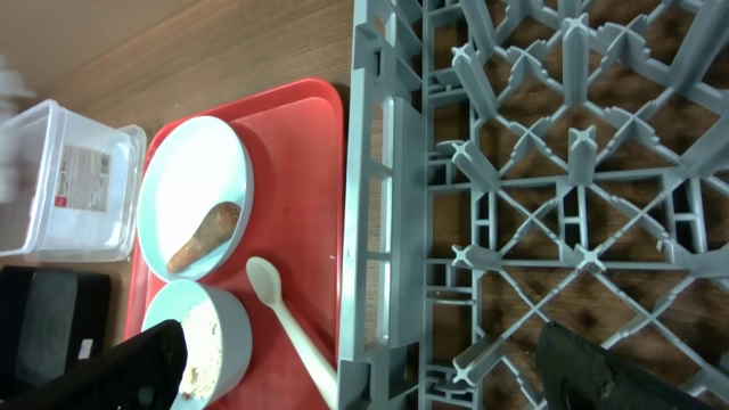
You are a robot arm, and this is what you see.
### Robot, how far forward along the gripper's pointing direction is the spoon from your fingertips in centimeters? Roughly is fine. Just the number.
21

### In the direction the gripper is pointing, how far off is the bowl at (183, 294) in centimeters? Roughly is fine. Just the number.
21

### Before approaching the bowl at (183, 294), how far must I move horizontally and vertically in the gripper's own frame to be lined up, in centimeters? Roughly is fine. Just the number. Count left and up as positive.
17, -15

